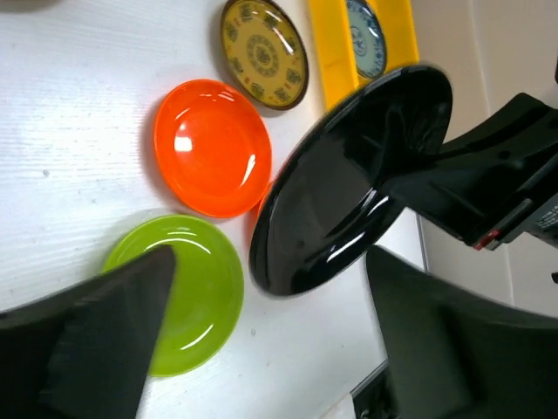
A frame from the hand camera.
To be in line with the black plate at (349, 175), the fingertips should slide 4.9cm to the right.
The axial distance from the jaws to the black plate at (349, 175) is 7.2cm.
